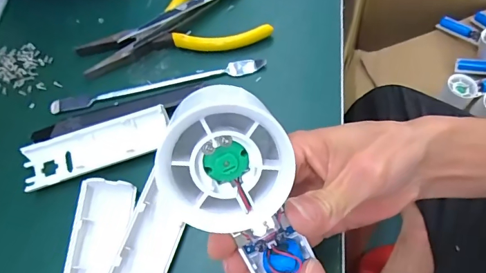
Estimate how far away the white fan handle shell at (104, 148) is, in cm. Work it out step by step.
Edges: (25, 169), (168, 123)
True span across the view ≈ 10.8 cm
Span in pixels = √((168 - 25)² + (169 - 123)²) = 150 px
Focal length ≈ 400 px
Distance = focal length × true span / span in pixels = 400 × 10.8 / 150 = 28.8 cm
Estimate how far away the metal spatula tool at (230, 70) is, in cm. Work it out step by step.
Edges: (50, 110), (266, 63)
True span across the view ≈ 17.3 cm
Span in pixels = √((266 - 50)² + (110 - 63)²) = 221 px
Distance = focal length × true span / span in pixels = 400 × 17.3 / 221 = 31.3 cm
